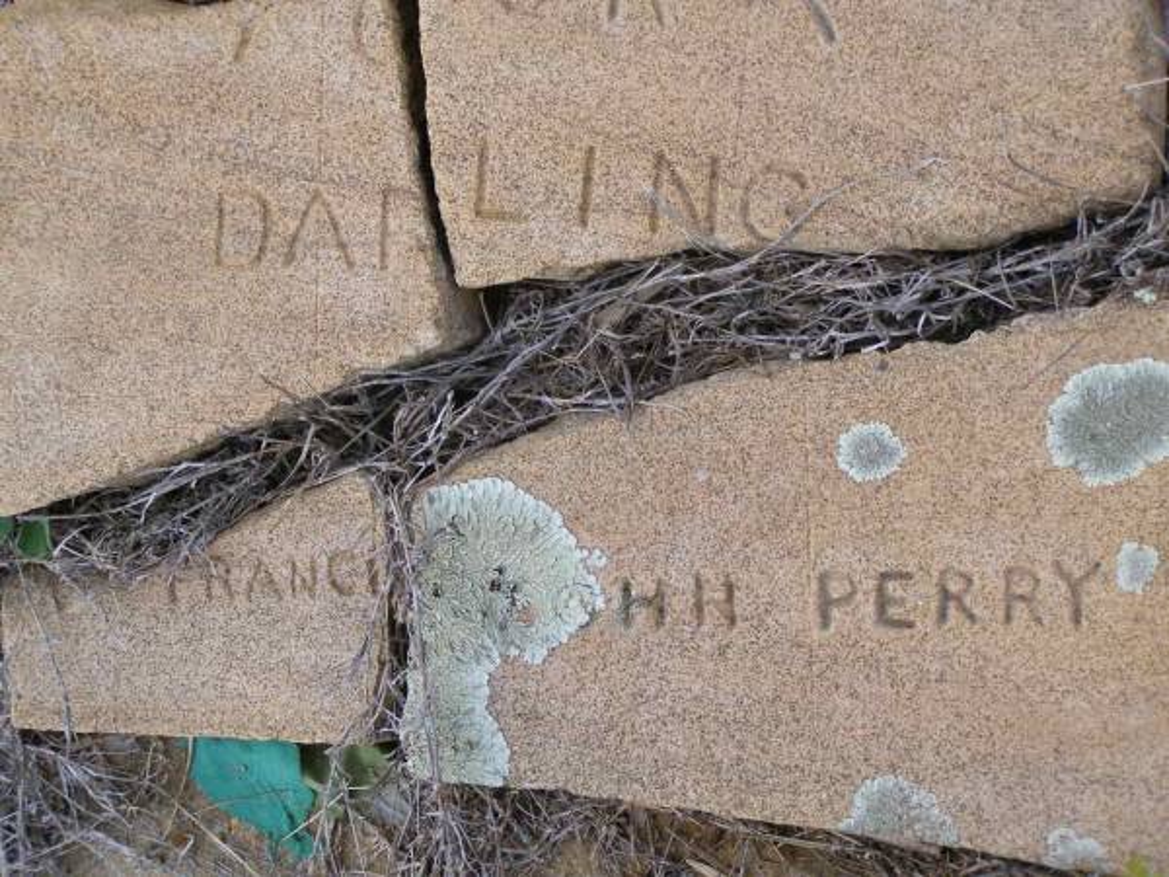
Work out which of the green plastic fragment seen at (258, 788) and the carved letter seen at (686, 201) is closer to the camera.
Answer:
The carved letter
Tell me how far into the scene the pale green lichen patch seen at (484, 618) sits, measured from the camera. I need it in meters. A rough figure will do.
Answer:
0.74 m
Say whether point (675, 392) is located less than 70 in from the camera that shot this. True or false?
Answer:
True
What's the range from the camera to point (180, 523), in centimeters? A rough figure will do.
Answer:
78 cm
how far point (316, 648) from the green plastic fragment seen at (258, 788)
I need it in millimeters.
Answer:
86 mm
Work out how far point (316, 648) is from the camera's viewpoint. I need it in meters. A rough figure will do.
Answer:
0.76 m
